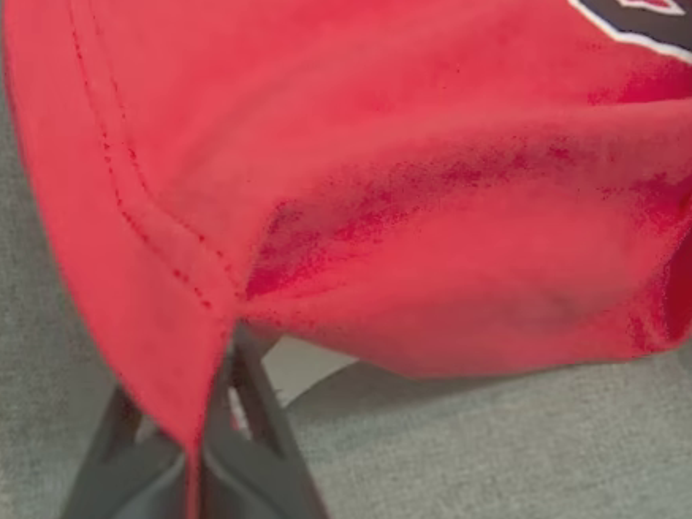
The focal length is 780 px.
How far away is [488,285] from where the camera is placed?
194 mm

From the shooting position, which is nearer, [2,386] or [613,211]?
[2,386]

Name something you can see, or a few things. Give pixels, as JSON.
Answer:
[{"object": "red hem", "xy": [186, 390]}]

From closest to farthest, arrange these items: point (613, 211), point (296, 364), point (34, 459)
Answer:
point (34, 459), point (296, 364), point (613, 211)

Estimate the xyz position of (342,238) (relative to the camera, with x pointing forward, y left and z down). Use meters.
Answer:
(0.173, 0.001, -0.005)

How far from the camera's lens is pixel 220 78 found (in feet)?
0.62

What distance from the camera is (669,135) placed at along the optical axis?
0.23 meters

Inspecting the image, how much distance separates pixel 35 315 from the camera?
0.15 metres

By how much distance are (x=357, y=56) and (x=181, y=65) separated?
46 millimetres

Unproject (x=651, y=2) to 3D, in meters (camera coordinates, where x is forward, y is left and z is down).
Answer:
(0.263, -0.091, -0.078)

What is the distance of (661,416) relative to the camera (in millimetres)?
237

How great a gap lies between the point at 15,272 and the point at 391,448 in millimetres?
97

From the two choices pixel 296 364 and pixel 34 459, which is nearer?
pixel 34 459

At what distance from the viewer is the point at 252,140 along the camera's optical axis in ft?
0.56

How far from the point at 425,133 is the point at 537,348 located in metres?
0.07

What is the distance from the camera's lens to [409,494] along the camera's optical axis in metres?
0.18

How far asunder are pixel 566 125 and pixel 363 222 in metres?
0.06

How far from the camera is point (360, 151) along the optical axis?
0.571 feet
